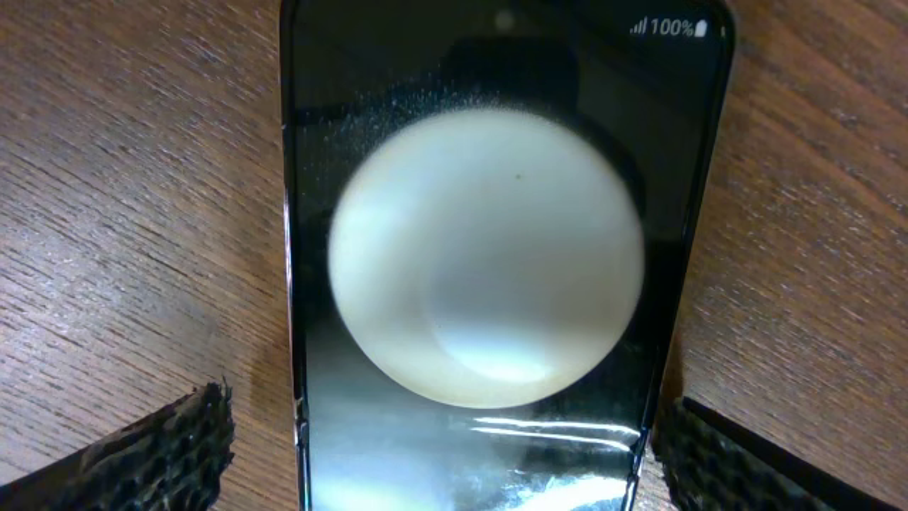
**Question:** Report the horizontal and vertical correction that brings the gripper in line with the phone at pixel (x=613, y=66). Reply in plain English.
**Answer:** 2.8 cm right and 6.7 cm up.

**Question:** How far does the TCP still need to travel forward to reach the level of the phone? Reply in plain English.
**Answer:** About 1.5 cm, forward only.

